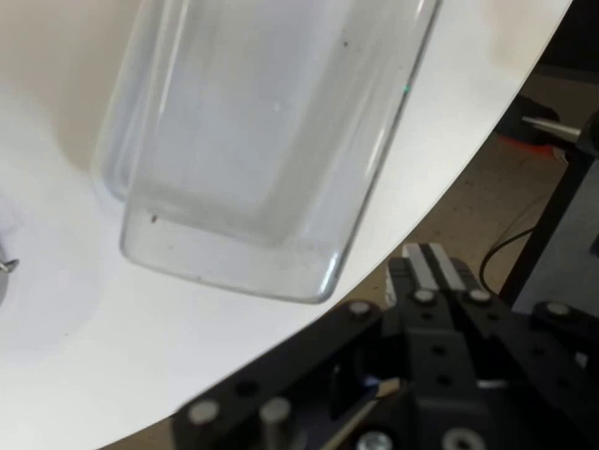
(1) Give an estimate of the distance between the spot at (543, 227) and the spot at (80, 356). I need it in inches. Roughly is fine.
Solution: About 10 in.
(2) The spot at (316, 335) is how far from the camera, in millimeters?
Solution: About 110 mm.
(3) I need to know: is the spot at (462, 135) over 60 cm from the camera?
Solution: No.
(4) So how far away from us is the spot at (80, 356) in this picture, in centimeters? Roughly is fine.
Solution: About 26 cm.
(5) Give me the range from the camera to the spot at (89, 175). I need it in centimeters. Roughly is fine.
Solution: About 22 cm.
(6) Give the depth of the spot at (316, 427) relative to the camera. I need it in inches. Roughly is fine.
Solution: About 4 in.
